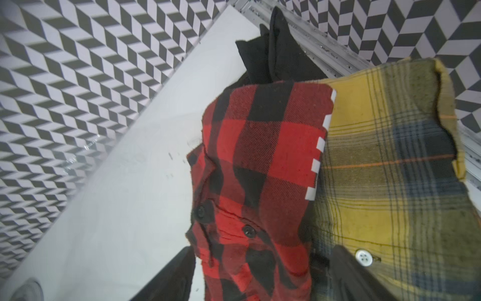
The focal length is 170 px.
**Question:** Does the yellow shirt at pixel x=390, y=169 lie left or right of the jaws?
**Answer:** Right.

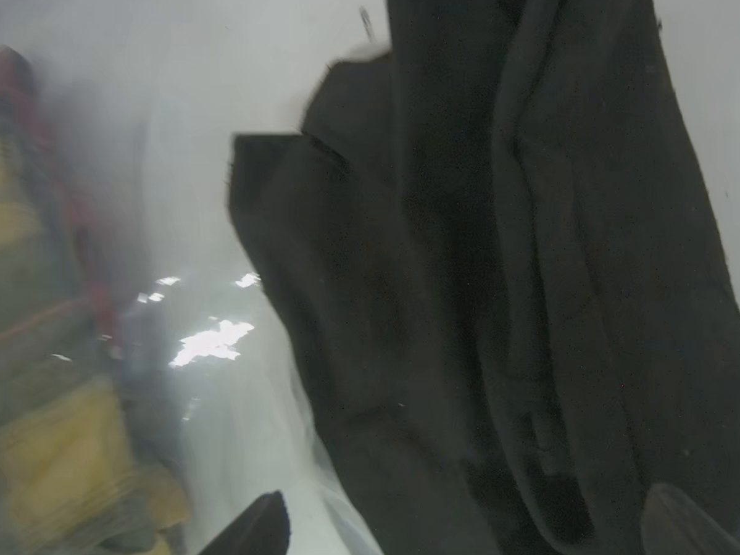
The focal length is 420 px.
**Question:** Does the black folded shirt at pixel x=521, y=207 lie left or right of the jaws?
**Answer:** Right.

